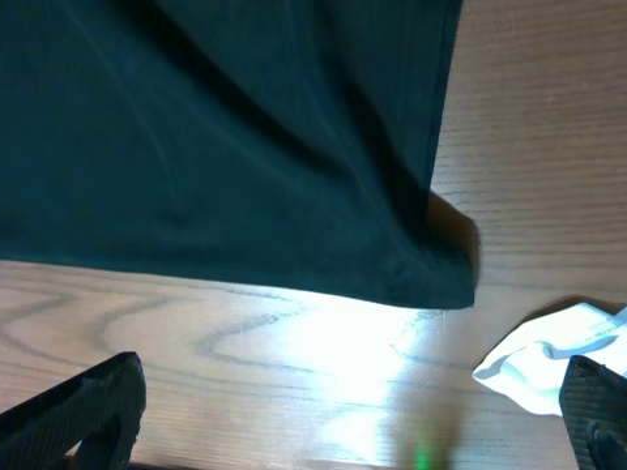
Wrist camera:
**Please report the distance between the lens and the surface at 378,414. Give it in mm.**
318 millimetres.

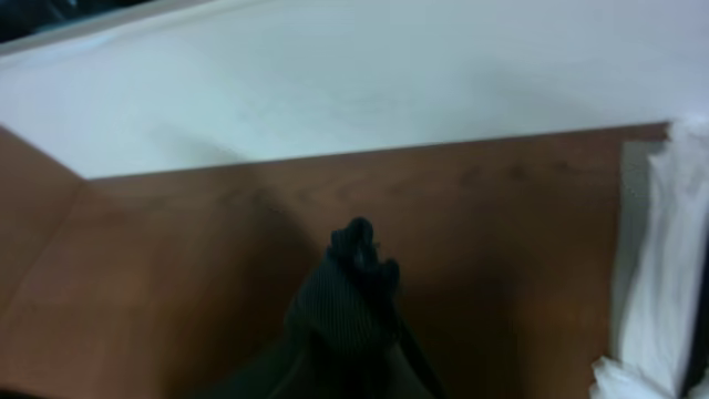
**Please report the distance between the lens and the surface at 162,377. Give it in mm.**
645 millimetres.

